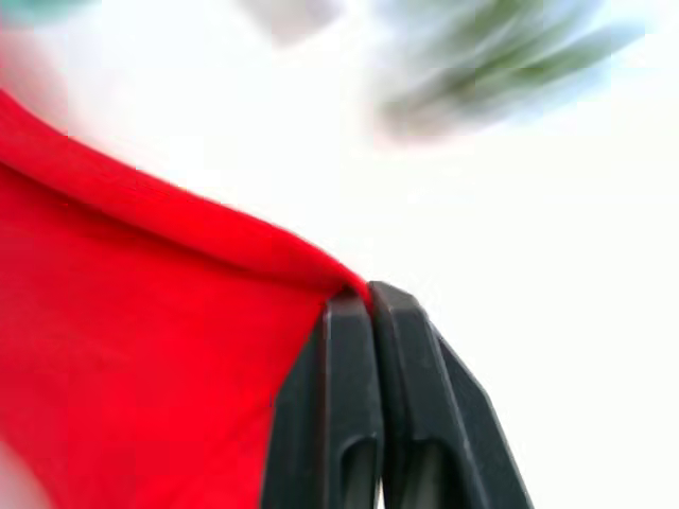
I'd like to know which is nearer the camera: the spot at pixel <359, 349> or the spot at pixel <234, 280>. The spot at pixel <359, 349>.
i need the depth for the spot at pixel <375, 308>
(Unit: inches) 3.2 inches.
How far is the spot at pixel <3, 400> beyond the spot at pixel <360, 311> as seen from the camera in inches? 2.6 inches.
Tell me the distance from the viewpoint to the spot at pixel <354, 343>. (Unit: inches) 2.7 inches.
